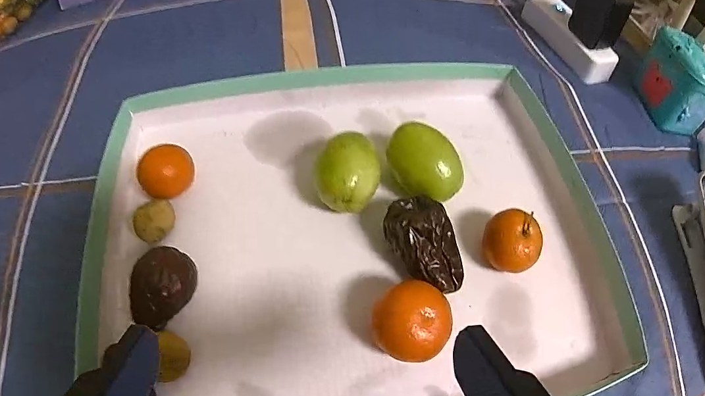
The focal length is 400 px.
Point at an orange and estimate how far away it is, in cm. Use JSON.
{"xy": [413, 315], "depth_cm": 16.5}
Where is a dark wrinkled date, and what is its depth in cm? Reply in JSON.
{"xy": [417, 226], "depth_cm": 18.9}
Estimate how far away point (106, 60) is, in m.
0.32
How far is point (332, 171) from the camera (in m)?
0.21
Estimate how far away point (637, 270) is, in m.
0.20
